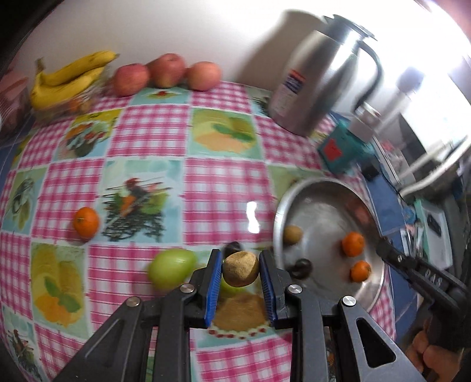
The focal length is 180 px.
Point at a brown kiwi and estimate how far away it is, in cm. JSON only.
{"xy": [240, 271], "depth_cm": 11.0}
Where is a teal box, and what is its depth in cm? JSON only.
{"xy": [338, 150], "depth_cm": 28.2}
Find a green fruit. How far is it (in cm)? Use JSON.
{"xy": [170, 269], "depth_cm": 14.8}
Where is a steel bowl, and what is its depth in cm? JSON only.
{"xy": [297, 194], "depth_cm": 23.0}
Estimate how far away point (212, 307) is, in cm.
7.4
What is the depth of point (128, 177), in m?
0.20
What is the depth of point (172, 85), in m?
0.29
